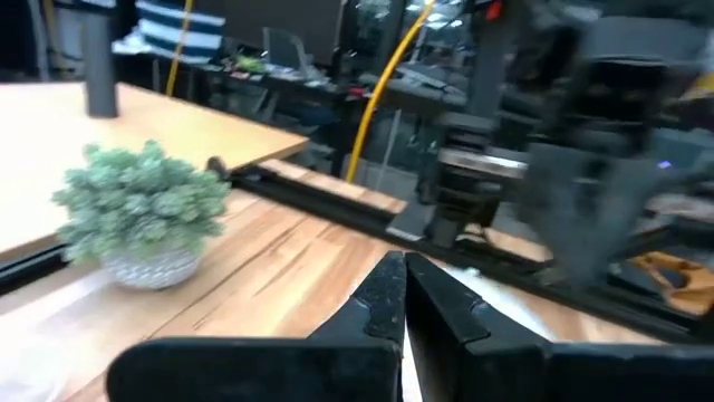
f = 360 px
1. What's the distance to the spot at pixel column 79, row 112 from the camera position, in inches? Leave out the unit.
33.5
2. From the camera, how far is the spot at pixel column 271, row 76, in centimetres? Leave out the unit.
209.1
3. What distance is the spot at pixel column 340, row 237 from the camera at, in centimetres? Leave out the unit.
54.9
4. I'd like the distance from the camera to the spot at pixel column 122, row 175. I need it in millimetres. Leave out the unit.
319
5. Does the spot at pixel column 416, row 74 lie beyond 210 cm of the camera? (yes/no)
No
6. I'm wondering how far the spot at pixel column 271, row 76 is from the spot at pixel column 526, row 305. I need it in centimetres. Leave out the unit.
197.4
